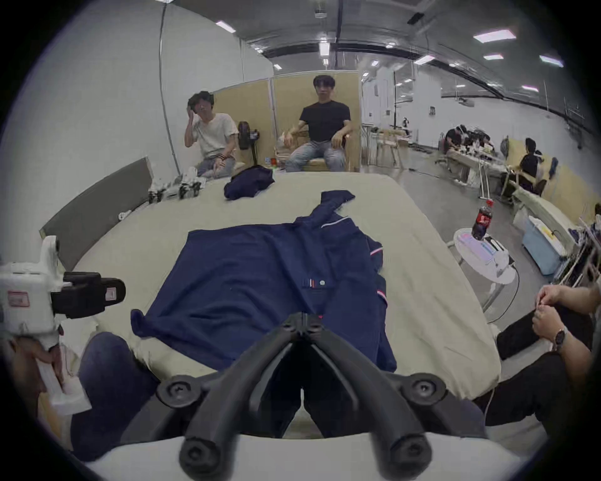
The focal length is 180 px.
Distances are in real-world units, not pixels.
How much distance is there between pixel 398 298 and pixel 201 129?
75.34 inches

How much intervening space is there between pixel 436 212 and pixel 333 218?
5.409 feet

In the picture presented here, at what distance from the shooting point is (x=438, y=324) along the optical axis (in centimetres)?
26.0

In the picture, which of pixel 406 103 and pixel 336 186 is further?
pixel 406 103

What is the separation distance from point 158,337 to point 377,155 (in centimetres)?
399.0

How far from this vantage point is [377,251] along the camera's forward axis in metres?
0.405

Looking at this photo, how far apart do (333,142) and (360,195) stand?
80.7 centimetres

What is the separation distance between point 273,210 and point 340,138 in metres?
1.015

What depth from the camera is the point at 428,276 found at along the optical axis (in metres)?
0.361

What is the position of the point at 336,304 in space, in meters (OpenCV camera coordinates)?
(0.066, 0.114, 0.305)

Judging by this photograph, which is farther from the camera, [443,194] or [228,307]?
[443,194]

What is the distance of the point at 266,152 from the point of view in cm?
197.1

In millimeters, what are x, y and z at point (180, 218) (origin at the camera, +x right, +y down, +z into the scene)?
(-593, -111, 750)

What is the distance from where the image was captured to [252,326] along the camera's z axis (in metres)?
0.307

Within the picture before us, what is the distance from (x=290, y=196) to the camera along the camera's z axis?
31.20 inches

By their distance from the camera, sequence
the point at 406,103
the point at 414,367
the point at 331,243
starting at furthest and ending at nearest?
the point at 406,103 > the point at 331,243 > the point at 414,367

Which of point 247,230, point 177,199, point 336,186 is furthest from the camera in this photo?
point 177,199

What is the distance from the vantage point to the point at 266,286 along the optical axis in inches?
14.87

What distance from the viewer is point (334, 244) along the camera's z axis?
1.504 ft

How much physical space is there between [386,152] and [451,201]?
1.728m

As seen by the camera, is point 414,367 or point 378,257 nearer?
point 414,367

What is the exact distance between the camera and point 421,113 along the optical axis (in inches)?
189.09

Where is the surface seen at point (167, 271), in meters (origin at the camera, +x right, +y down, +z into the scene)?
(-0.413, 0.095, 0.452)
